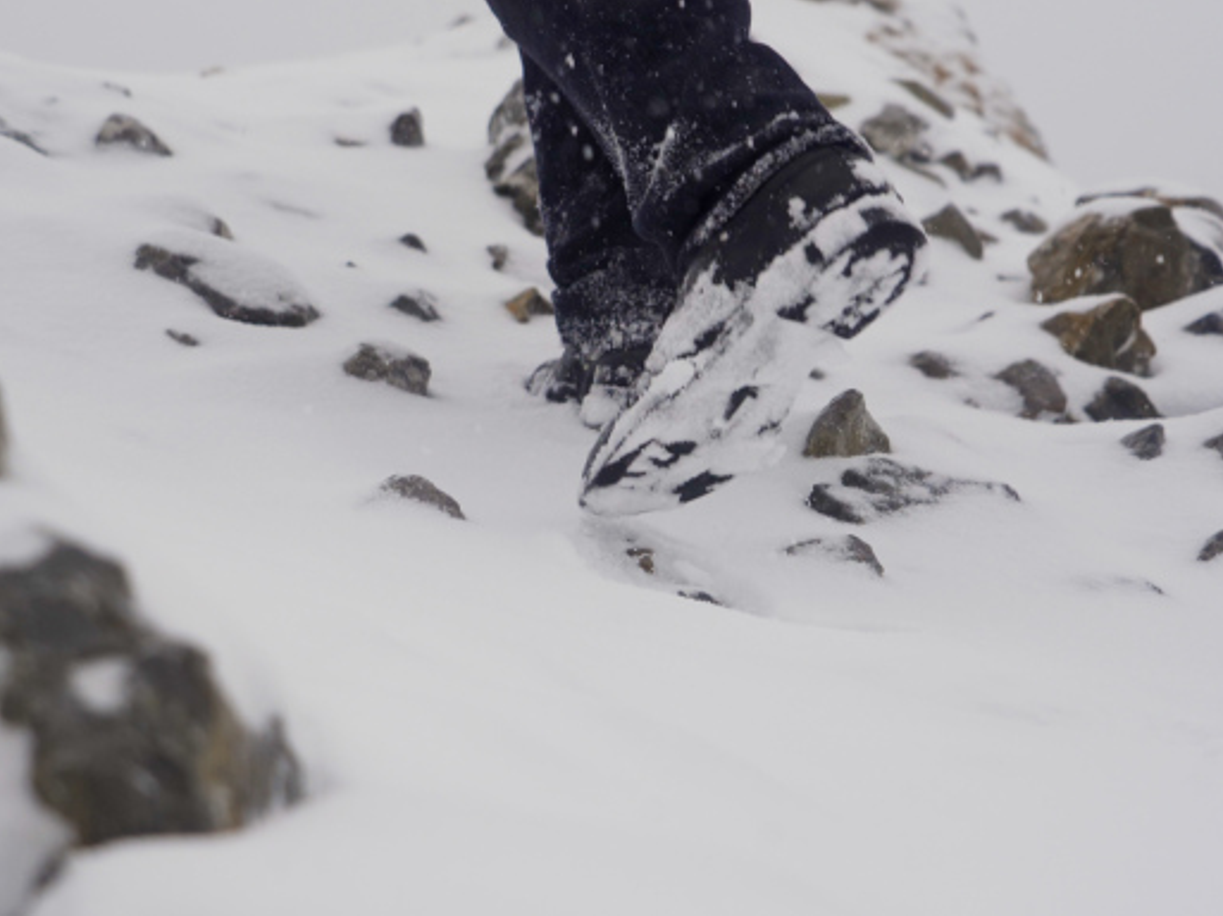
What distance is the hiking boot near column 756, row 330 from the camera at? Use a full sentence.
The depth of the hiking boot near column 756, row 330 is 83.6 centimetres.
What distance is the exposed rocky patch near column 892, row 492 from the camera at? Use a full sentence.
The depth of the exposed rocky patch near column 892, row 492 is 108.2 centimetres.
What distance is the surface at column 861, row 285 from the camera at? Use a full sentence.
The depth of the surface at column 861, row 285 is 82.9 centimetres.
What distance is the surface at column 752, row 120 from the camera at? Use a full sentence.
The depth of the surface at column 752, row 120 is 85.8 centimetres.
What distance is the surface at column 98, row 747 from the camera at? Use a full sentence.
The depth of the surface at column 98, row 747 is 40.3 centimetres.
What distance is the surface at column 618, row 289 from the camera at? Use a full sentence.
The depth of the surface at column 618, row 289 is 116.9 centimetres.
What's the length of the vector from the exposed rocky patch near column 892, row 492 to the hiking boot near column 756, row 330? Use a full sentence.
The exposed rocky patch near column 892, row 492 and the hiking boot near column 756, row 330 sit about 31.1 centimetres from each other.
